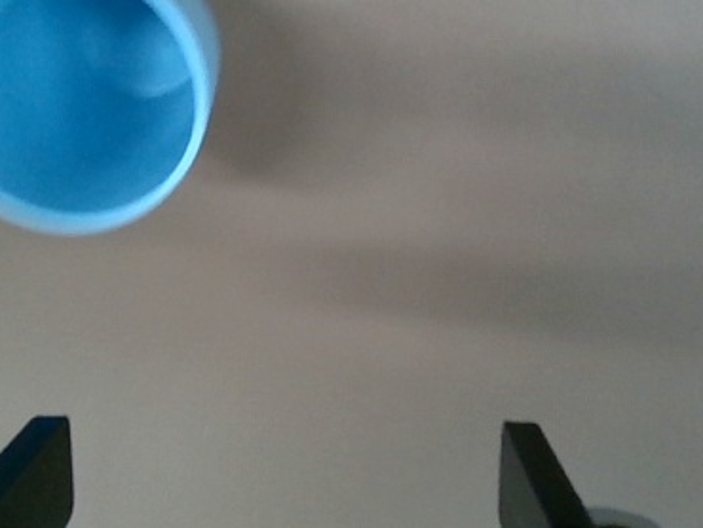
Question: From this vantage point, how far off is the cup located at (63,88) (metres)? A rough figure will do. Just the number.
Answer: 0.28

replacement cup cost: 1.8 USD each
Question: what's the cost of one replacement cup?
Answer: 1.8 USD

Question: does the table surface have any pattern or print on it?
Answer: No, it's plain with just some soft shadows across it.

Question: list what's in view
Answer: blue cup, two dark gripper fingers, plain greyish-beige surface

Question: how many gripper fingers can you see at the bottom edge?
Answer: two

